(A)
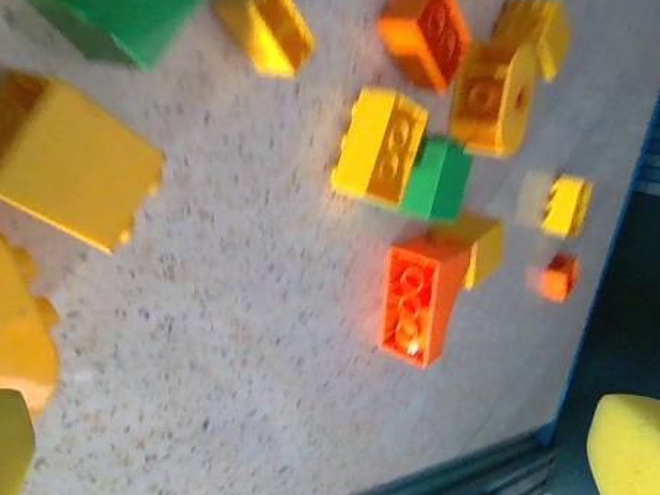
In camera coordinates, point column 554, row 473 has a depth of 77 cm.
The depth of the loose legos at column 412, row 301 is 33 cm.
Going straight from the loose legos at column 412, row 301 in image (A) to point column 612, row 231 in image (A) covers 49 cm.
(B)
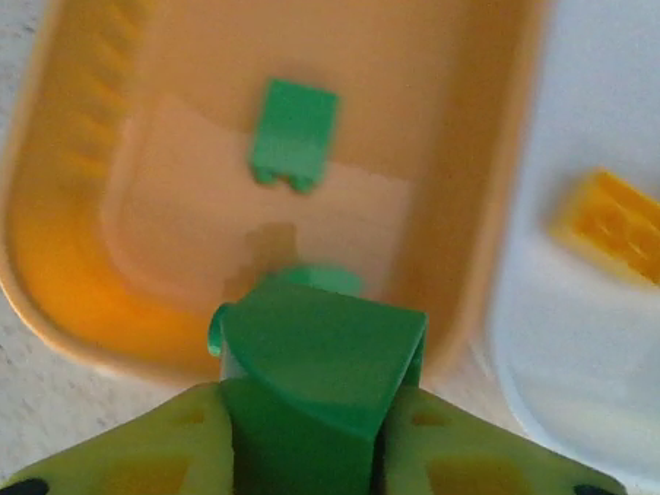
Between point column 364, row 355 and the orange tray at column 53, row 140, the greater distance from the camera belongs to the orange tray at column 53, row 140.
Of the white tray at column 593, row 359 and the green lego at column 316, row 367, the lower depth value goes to the green lego.
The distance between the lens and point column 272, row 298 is 10 cm.
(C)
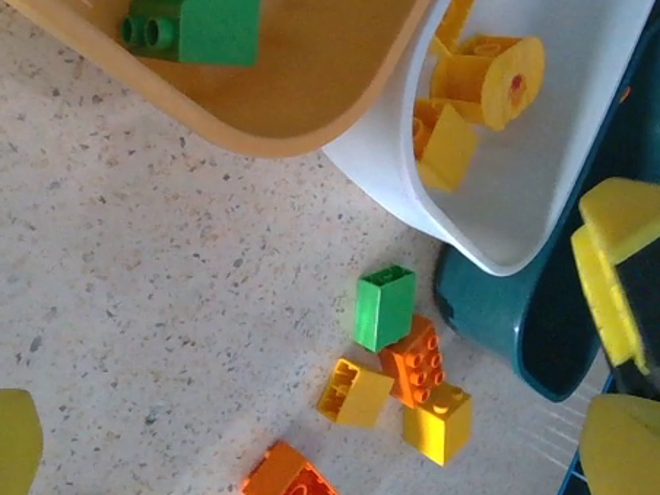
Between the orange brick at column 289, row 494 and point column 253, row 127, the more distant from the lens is the orange brick at column 289, row 494.
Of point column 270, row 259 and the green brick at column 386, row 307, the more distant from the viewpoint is the green brick at column 386, row 307.
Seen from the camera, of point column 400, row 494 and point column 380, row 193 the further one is point column 400, row 494.
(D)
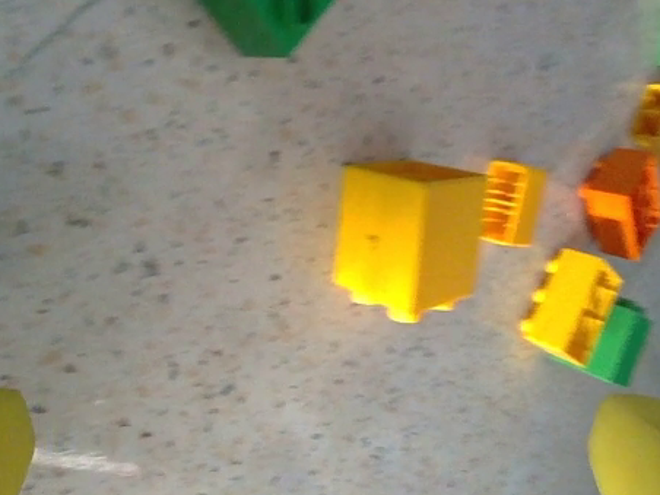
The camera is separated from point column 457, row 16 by 19 cm.
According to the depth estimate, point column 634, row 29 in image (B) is 26 cm from the camera.
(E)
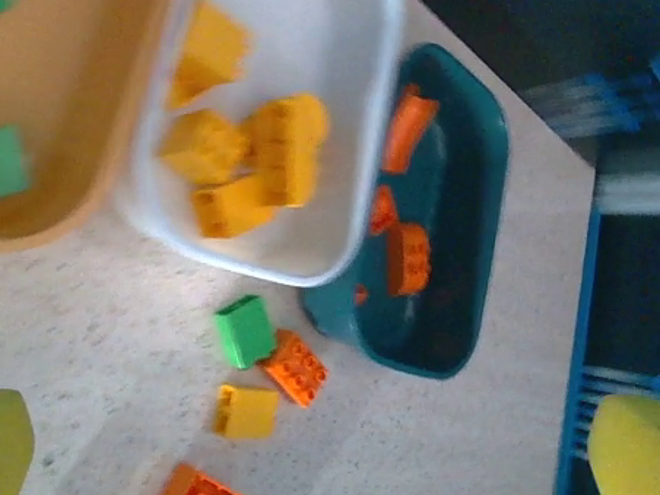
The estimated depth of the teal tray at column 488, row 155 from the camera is 51 cm.
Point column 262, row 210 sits 35 cm from the camera.
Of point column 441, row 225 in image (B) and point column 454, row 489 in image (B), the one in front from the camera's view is point column 454, row 489 in image (B).
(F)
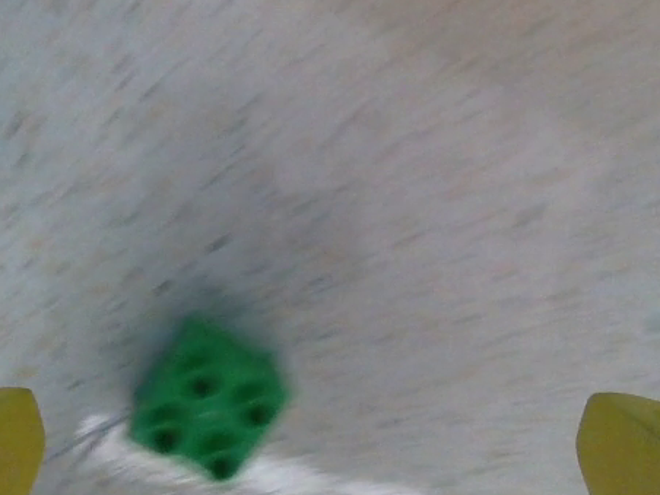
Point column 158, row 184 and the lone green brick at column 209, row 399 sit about 6 cm from each other.
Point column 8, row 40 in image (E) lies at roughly 27 cm from the camera.
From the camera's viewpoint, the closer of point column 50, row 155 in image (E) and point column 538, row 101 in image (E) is point column 50, row 155 in image (E).
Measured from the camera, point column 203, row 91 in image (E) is 33 cm away.
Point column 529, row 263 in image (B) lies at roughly 26 cm from the camera.
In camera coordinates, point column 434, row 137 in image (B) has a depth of 25 cm.
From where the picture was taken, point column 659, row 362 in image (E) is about 75 cm away.
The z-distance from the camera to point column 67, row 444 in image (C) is 21 cm.
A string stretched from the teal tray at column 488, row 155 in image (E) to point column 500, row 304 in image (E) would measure 19 cm.
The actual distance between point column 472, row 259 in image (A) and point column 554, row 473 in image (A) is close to 56 cm.
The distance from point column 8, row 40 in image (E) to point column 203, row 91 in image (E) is 11 cm.
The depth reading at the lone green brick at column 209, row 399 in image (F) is 14 cm.
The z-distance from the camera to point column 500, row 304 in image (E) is 64 cm.
